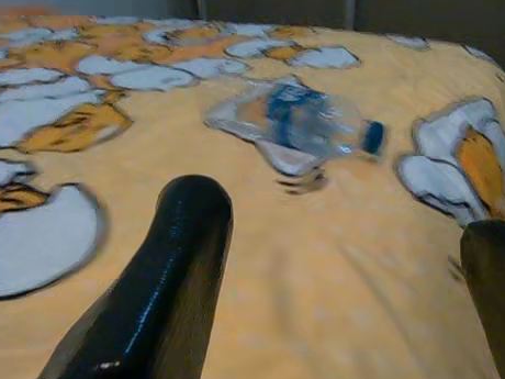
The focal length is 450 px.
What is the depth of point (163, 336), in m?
0.062
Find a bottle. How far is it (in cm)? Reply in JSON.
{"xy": [318, 124], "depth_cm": 41.8}
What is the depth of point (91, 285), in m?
0.268
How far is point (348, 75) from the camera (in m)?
0.649
